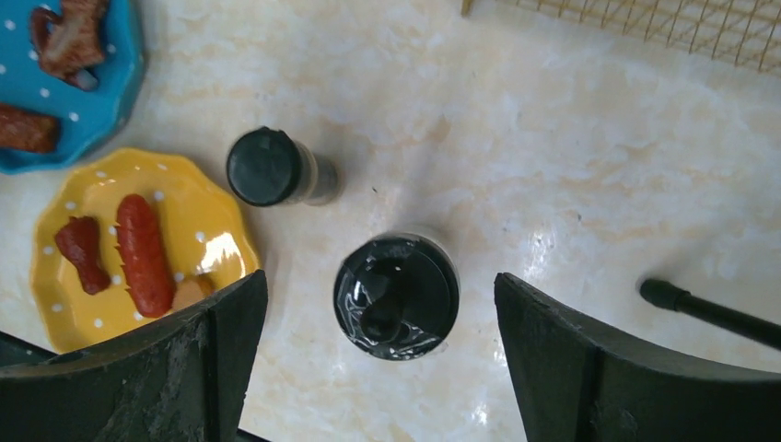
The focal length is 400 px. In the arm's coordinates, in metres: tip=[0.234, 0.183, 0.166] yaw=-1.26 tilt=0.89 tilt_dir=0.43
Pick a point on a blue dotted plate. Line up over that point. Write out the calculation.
Blue dotted plate: at (93, 110)
Going straight down, the gripper lands at: (393, 268)
Error right in the picture ~ -0.259 m
Error up in the picture ~ 0.113 m
Picture right, in the arm's axes = (cos(yaw), sin(yaw)) = (cos(-1.26), sin(-1.26)) = (0.306, -0.952)
Picture up, in the arm's axes = (-sin(yaw), cos(yaw)) = (0.952, 0.306)
Move = error right * picture right + error up * picture up = -0.259 * (0.306, -0.952) + 0.113 * (0.952, 0.306) = (0.028, 0.281) m
Goal = tip + move = (0.234, 0.183) + (0.028, 0.281) = (0.262, 0.464) m
Length of the move = sqrt(0.028**2 + 0.281**2) = 0.282 m
Lined up to begin with (within 0.02 m)? 0.282 >= 0.02, so no
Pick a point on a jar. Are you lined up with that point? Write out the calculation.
Jar: at (280, 174)
Going straight down, the gripper lands at: (393, 268)
Error right in the picture ~ -0.059 m
Error up in the picture ~ 0.045 m
Picture right, in the arm's axes = (cos(yaw), sin(yaw)) = (cos(-1.26), sin(-1.26)) = (0.306, -0.952)
Picture up, in the arm's axes = (-sin(yaw), cos(yaw)) = (0.952, 0.306)
Move = error right * picture right + error up * picture up = -0.059 * (0.306, -0.952) + 0.045 * (0.952, 0.306) = (0.025, 0.070) m
Goal = tip + move = (0.234, 0.183) + (0.025, 0.070) = (0.259, 0.253) m
Length of the move = sqrt(0.025**2 + 0.070**2) = 0.074 m
Lined up (within 0.02 m)? 0.074 >= 0.02, so no
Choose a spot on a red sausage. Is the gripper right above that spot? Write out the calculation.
Red sausage: at (139, 238)
Going straight down, the gripper lands at: (393, 268)
Error right in the picture ~ -0.202 m
Error up in the picture ~ 0.010 m
Picture right, in the arm's axes = (cos(yaw), sin(yaw)) = (cos(-1.26), sin(-1.26)) = (0.306, -0.952)
Picture up, in the arm's axes = (-sin(yaw), cos(yaw)) = (0.952, 0.306)
Move = error right * picture right + error up * picture up = -0.202 * (0.306, -0.952) + 0.010 * (0.952, 0.306) = (-0.052, 0.195) m
Goal = tip + move = (0.234, 0.183) + (-0.052, 0.195) = (0.182, 0.378) m
Length of the move = sqrt((-0.052)**2 + 0.195**2) = 0.202 m
Lined up (within 0.02 m)? 0.202 >= 0.02, so no
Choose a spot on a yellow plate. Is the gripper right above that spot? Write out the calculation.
Yellow plate: at (210, 249)
Going straight down, the gripper lands at: (393, 268)
Error right in the picture ~ -0.159 m
Error up in the picture ~ 0.002 m
Picture right, in the arm's axes = (cos(yaw), sin(yaw)) = (cos(-1.26), sin(-1.26)) = (0.306, -0.952)
Picture up, in the arm's axes = (-sin(yaw), cos(yaw)) = (0.952, 0.306)
Move = error right * picture right + error up * picture up = -0.159 * (0.306, -0.952) + 0.002 * (0.952, 0.306) = (-0.047, 0.152) m
Goal = tip + move = (0.234, 0.183) + (-0.047, 0.152) = (0.187, 0.335) m
Length of the move = sqrt((-0.047)**2 + 0.152**2) = 0.159 m
Lined up (within 0.02 m)? 0.159 >= 0.02, so no
